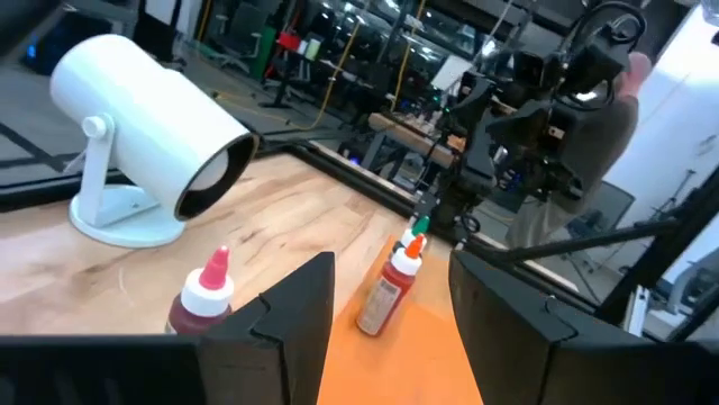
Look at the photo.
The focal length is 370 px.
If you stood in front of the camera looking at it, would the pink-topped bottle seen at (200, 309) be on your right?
Yes
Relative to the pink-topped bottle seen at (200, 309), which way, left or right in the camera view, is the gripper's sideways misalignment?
Right
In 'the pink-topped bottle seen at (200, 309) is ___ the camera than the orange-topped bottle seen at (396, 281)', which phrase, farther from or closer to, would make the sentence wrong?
Farther from
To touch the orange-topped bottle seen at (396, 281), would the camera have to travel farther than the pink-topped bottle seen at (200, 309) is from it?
Yes
